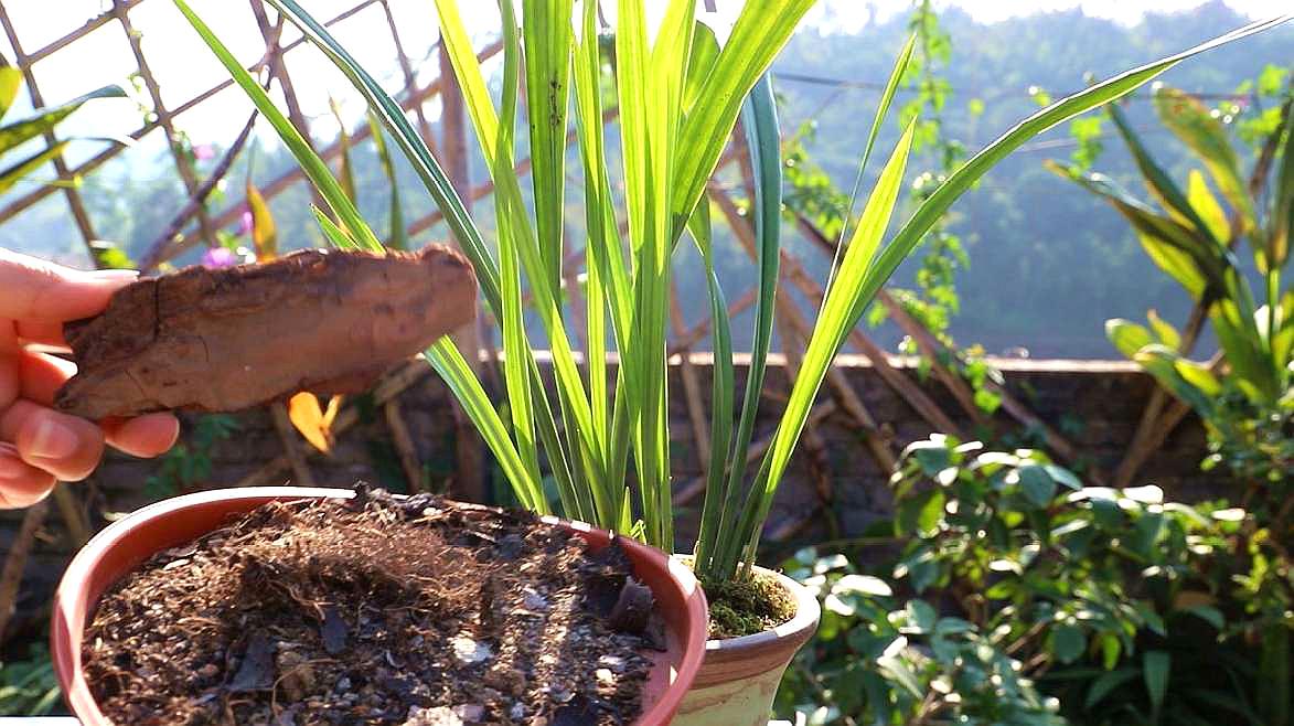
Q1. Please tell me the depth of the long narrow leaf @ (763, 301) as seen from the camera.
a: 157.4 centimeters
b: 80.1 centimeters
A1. b

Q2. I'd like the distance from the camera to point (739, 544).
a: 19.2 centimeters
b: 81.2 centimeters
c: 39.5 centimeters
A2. b

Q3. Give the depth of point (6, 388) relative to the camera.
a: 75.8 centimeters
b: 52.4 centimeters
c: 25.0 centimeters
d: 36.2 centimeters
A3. a

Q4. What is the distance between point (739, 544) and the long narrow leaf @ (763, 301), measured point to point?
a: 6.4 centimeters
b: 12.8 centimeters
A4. b

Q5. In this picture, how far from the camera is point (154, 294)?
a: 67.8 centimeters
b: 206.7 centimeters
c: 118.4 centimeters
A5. a

